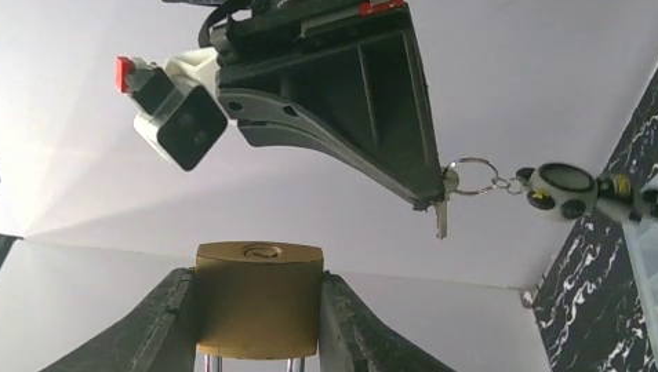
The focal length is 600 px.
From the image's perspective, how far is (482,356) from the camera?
102.2cm

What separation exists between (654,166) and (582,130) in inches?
6.23

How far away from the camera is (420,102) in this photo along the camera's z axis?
27.2cm

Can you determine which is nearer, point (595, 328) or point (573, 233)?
point (595, 328)

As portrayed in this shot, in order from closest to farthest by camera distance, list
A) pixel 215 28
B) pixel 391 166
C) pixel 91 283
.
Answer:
pixel 391 166 → pixel 215 28 → pixel 91 283

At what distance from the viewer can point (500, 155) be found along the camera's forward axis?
95.6 centimetres

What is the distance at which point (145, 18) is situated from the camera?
2.630 feet

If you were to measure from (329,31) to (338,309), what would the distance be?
190mm

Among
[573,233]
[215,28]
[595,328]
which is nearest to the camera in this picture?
[215,28]

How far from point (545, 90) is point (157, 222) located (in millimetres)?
664

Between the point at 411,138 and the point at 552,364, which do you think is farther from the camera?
the point at 552,364

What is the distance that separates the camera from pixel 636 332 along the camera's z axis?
0.78 m

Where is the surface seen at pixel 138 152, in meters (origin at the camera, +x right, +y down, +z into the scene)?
(-0.309, -0.055, 0.943)

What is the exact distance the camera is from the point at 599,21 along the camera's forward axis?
0.82 m

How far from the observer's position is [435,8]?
2.652ft

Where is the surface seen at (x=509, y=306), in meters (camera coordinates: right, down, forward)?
(0.327, 0.222, 1.121)

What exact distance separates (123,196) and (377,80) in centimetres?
82.4

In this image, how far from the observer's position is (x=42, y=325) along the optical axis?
94.3 cm

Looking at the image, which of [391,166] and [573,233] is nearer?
[391,166]

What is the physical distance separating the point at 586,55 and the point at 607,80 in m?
0.05

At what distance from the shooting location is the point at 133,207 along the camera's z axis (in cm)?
102.5

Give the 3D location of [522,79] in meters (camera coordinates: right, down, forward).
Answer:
(0.267, -0.148, 0.872)

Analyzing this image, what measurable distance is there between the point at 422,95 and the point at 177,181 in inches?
30.50
